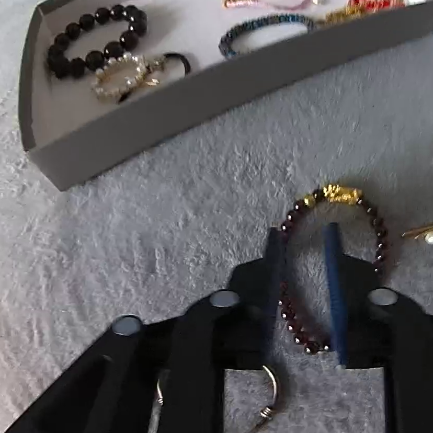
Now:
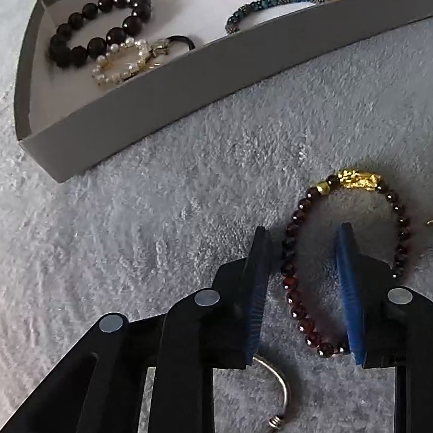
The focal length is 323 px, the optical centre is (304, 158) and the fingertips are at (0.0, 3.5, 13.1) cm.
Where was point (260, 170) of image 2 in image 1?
[251, 183]
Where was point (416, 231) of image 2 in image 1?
[393, 242]
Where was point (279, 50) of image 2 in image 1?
[269, 73]
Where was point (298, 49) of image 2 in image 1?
[287, 72]
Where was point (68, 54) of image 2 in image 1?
[66, 65]
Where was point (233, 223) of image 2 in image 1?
[225, 230]
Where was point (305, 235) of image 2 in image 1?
[293, 243]
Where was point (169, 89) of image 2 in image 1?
[169, 108]
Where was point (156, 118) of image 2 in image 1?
[155, 133]
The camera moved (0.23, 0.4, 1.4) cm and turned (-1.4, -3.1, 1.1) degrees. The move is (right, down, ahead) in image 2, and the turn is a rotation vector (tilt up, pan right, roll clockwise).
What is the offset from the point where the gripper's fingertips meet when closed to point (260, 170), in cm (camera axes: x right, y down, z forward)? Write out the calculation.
Match in image 1: (251, 183)
Lens distortion: small
With the camera's turn undone = (251, 183) rotated by (1.4, 3.1, -1.1) degrees = (269, 176)
Parallax in x = 269 − 260 = 9 px, too small to triangulate
Depth by eye ≈ 13.8 cm
Right of the camera = (x − centre x) × depth / focal length = (260 − 304) × 13.8 / 323 = -1.9 cm
Down from the camera = (y − centre y) × depth / focal length = (170 − 158) × 13.8 / 323 = 0.5 cm
Offset = (right, down, depth) − fingertips = (-1.9, 0.5, 13.8) − (0.0, 3.5, 13.1) = (-1.9, -3.0, 0.7) cm
Between the fingers? no
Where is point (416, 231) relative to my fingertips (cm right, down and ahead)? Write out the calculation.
Match in image 1: (393, 242)
Lens distortion: small
With the camera's turn undone = (393, 242) rotated by (1.4, 3.1, -1.1) degrees = (413, 233)
Parallax in x = 413 − 416 = -3 px, too small to triangulate
Depth by eye ≈ 12.5 cm
Right of the camera ≈ 4.6 cm
Down from the camera ≈ 3.0 cm
Offset = (right, down, depth) − fingertips = (4.6, 3.0, 12.5) − (0.0, 3.5, 13.1) = (4.6, -0.5, -0.6) cm
Between the fingers? maybe
